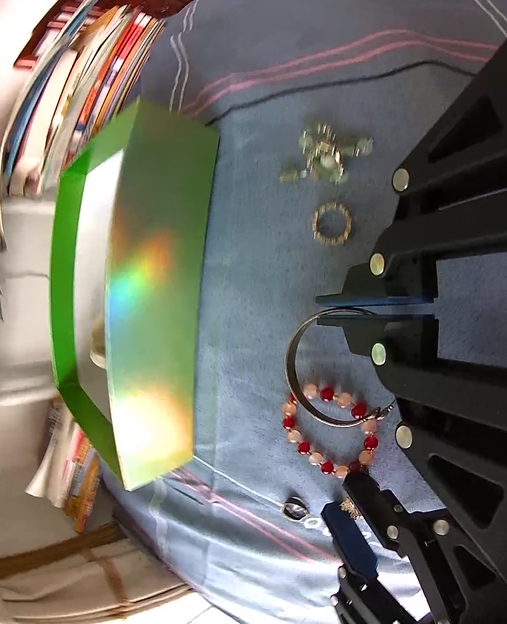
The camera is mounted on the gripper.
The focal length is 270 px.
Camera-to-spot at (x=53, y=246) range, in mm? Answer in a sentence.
The spot at (x=53, y=246) appears at a camera distance of 247 millimetres.
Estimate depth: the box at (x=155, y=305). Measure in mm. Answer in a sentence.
The range from the camera to the box at (x=155, y=305) is 162 millimetres.
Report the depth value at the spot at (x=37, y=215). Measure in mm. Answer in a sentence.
Relative to the camera, the spot at (x=37, y=215) sits at a depth of 382 millimetres.
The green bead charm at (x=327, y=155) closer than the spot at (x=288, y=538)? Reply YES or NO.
YES
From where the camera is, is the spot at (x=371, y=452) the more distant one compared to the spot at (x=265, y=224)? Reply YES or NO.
NO
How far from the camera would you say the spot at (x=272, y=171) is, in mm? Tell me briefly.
The scene depth at the spot at (x=272, y=171) is 150 millimetres.
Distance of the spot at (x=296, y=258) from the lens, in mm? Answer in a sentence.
In this image, the depth of the spot at (x=296, y=258) is roughly 147 millimetres.
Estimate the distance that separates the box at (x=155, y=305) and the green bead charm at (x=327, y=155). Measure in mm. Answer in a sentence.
The box at (x=155, y=305) and the green bead charm at (x=327, y=155) are 133 millimetres apart.
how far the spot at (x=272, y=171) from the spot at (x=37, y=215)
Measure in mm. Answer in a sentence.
From the spot at (x=272, y=171) to the spot at (x=37, y=215) it is 506 millimetres.
